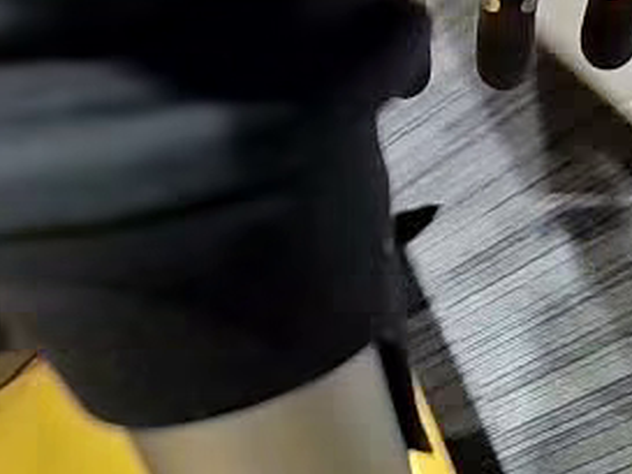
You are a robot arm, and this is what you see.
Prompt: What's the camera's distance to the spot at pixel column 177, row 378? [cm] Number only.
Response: 6.9

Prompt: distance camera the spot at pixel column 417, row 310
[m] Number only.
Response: 0.643

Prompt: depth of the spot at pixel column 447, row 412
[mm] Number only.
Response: 634

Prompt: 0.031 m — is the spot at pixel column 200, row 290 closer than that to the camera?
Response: No

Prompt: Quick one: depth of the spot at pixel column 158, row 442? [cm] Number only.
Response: 7.4

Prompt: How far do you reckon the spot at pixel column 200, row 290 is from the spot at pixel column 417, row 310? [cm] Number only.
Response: 59.2

